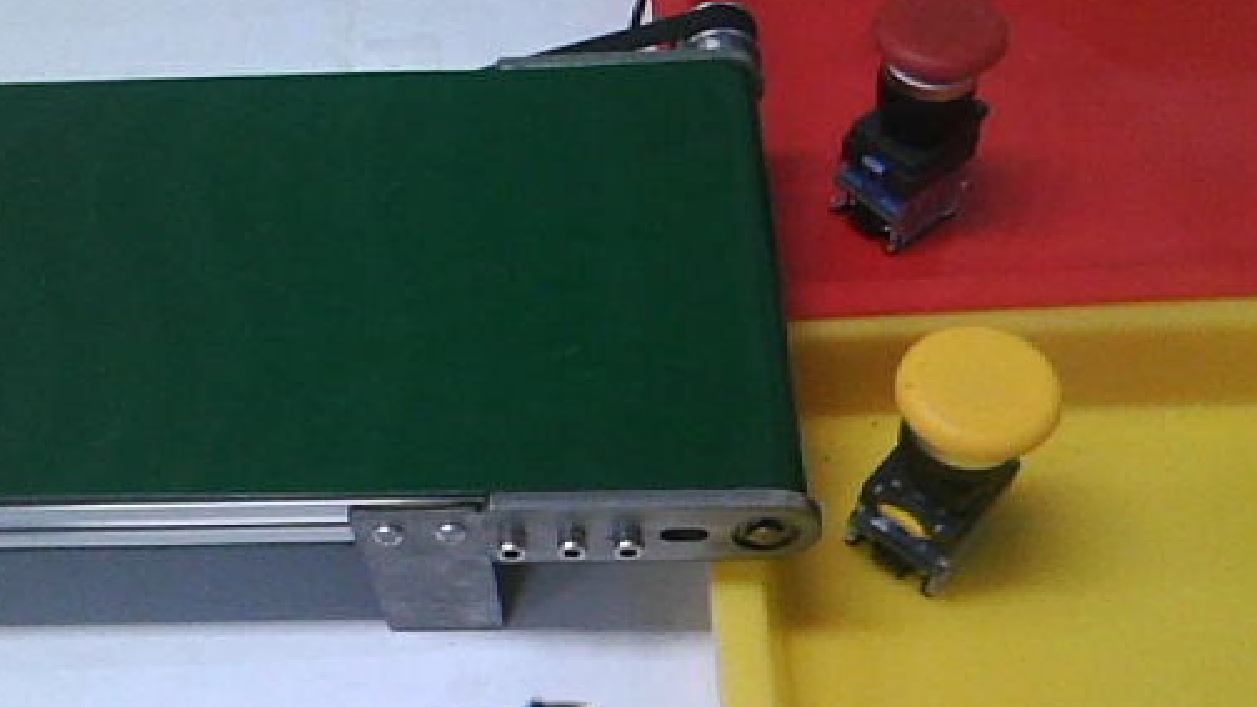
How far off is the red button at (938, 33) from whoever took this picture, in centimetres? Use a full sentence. The estimated depth of the red button at (938, 33) from the camera is 36.0 centimetres.
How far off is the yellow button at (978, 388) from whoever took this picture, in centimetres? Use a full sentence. The estimated depth of the yellow button at (978, 388) from the camera is 29.5 centimetres.
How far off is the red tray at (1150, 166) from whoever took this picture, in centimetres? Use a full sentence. The estimated depth of the red tray at (1150, 166) from the camera is 43.2 centimetres.
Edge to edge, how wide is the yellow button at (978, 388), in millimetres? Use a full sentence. Edge to edge, the yellow button at (978, 388) spans 37 millimetres.
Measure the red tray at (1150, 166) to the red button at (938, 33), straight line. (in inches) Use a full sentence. The estimated distance from the red button at (938, 33) to the red tray at (1150, 166) is 4.9 inches.
